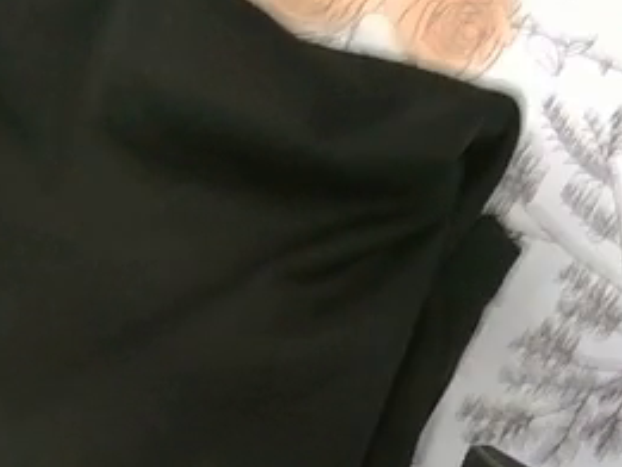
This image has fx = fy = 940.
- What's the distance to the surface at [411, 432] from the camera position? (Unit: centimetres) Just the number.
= 24.0
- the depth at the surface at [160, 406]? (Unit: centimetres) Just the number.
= 26.0
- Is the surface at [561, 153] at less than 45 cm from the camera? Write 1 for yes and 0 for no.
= 1
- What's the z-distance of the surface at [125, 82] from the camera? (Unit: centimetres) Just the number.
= 25.2
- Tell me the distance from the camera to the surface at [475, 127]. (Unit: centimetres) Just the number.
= 23.7
